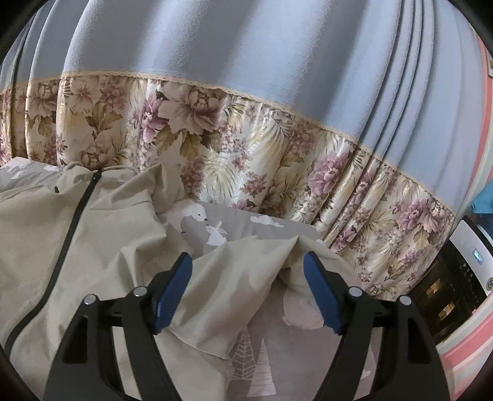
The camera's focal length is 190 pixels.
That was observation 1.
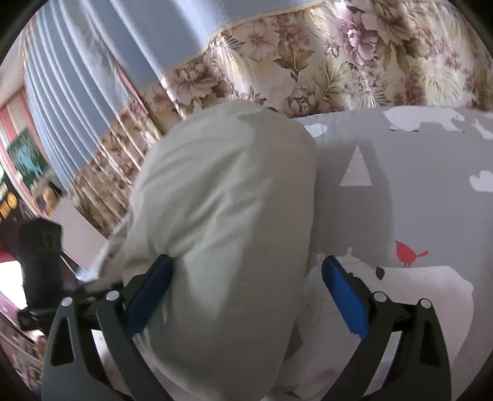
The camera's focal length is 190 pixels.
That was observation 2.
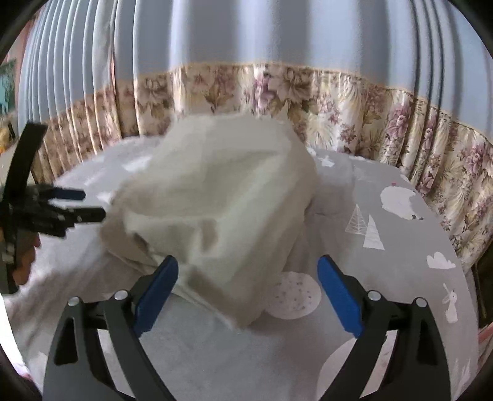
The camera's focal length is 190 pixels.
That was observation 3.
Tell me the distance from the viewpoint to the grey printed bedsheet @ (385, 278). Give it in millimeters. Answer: 165 millimeters
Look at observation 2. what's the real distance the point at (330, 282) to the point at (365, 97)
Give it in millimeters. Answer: 408 millimeters
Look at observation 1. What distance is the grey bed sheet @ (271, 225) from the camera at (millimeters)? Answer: 413 millimeters
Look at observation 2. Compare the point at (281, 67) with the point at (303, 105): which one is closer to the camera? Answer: the point at (281, 67)
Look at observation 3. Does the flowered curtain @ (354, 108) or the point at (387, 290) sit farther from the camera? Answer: the flowered curtain @ (354, 108)
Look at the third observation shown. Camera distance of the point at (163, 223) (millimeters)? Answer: 128 millimeters
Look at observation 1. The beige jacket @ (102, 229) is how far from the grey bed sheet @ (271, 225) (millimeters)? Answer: 329 millimeters
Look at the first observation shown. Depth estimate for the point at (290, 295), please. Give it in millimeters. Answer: 268 millimeters
